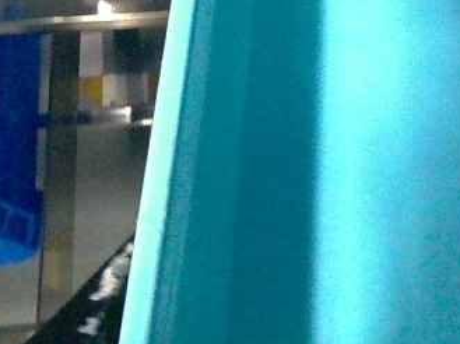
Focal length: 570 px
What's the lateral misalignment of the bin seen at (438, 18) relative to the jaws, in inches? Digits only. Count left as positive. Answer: -2.2
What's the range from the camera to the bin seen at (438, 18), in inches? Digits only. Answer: 8.1
